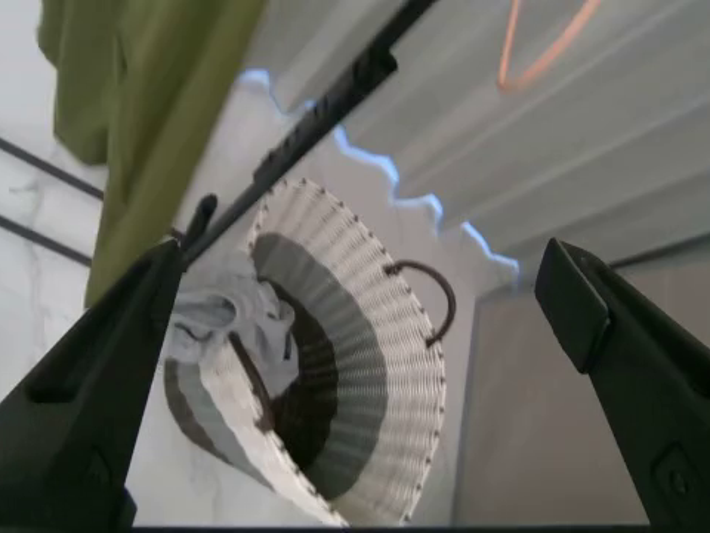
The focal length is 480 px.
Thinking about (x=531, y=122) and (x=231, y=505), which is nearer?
(x=231, y=505)

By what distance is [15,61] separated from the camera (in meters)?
0.962

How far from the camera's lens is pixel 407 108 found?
1273 millimetres

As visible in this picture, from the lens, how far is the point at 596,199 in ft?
4.315

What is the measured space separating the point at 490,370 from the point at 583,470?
0.381m

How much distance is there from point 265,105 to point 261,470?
964mm

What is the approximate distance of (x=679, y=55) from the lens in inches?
38.20

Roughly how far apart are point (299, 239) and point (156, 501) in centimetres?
56.9

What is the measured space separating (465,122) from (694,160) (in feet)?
1.725

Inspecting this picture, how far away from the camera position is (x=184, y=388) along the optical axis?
31.63 inches

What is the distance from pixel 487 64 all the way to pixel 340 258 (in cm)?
61.0

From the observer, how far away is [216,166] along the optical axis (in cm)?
116.6

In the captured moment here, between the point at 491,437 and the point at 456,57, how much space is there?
38.16 inches

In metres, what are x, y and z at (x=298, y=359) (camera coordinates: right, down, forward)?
(-0.128, 0.206, 1.067)

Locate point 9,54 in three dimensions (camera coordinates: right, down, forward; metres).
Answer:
(-0.728, -0.448, 0.958)

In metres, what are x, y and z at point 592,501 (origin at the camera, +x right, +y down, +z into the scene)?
(0.506, 0.502, 1.049)

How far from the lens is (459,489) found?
130.4cm

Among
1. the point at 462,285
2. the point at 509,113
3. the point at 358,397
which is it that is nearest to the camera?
the point at 358,397

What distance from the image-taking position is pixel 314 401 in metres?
1.030

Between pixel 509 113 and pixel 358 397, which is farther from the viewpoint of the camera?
pixel 509 113

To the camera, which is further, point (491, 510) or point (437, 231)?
point (437, 231)

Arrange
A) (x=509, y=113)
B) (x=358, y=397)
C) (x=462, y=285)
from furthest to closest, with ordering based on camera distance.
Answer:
(x=462, y=285)
(x=509, y=113)
(x=358, y=397)

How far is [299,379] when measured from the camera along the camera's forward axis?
1068mm
